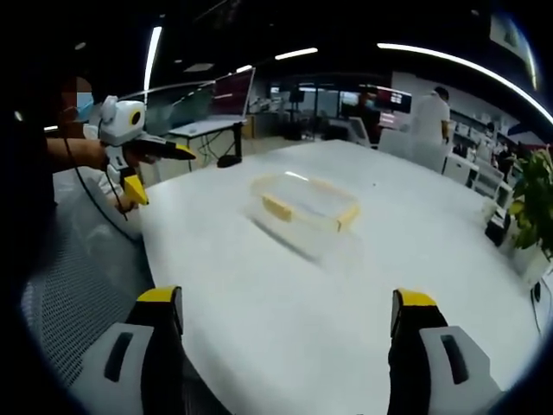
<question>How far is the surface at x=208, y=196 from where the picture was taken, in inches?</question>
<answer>It's roughly 16.9 inches from the lens.</answer>
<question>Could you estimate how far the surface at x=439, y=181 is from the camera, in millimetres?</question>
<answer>Roughly 608 millimetres.</answer>
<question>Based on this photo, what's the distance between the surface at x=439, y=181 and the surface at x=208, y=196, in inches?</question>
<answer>36.3 inches or so.</answer>
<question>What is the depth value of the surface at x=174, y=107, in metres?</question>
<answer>3.853 metres or so.</answer>
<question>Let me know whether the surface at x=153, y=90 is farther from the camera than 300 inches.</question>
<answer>No.</answer>
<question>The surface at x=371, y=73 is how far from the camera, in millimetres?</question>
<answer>I'd say 3016 millimetres.</answer>
